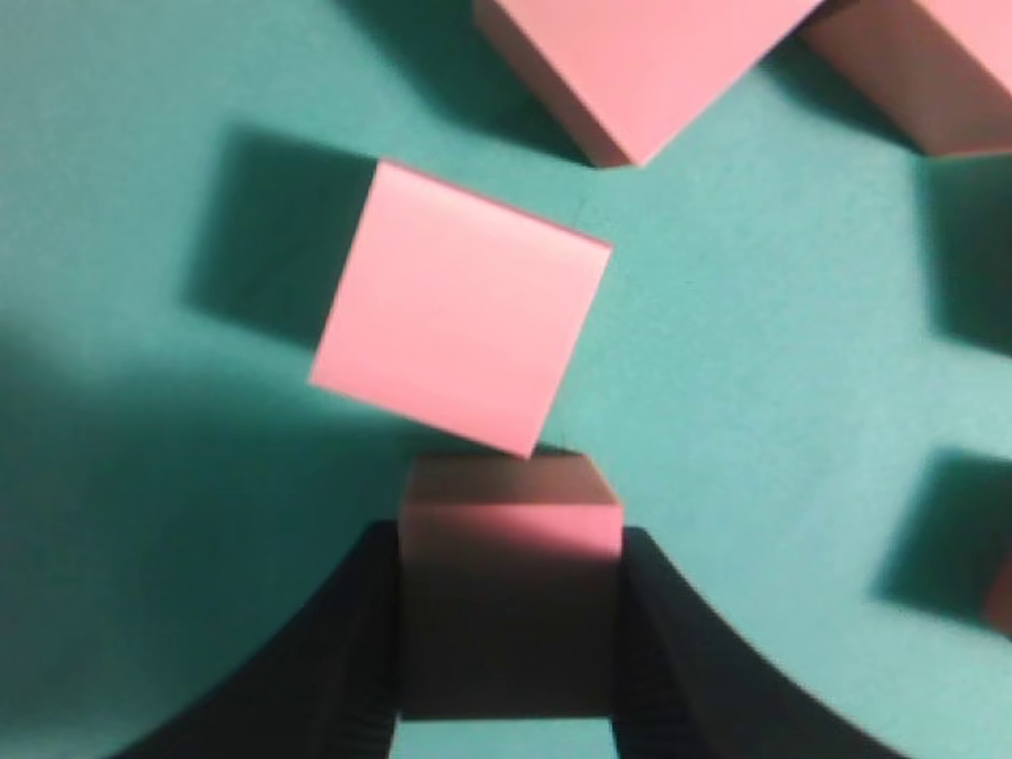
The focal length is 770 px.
How far from the loose cube at column 460, row 305 is the held cube at column 506, row 585 in mm? No need to be exact.

Roughly 38 millimeters in a straight line.

Can you estimate how wide the loose cube at column 460, row 305 actually is in mm? No need to be exact.

Maybe 31 millimeters.

What's the range from the camera to the held cube at column 506, row 585 in mm? No need to be exact.

Close to 103 millimeters.

